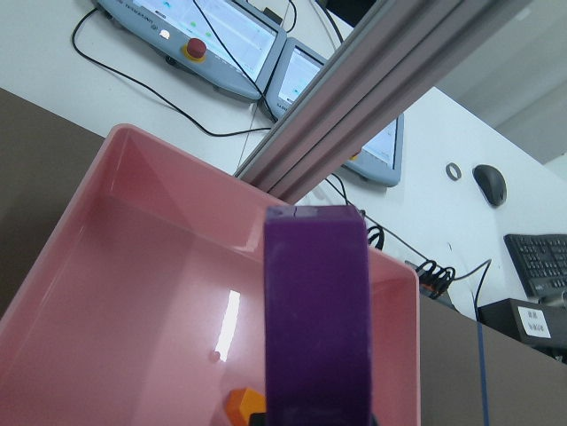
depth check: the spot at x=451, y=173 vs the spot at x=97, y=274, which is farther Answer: spot at x=451, y=173
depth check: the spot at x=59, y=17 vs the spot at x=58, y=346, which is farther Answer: spot at x=59, y=17
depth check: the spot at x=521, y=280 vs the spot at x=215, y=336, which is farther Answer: spot at x=521, y=280
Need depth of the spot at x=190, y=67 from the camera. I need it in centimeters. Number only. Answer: 64
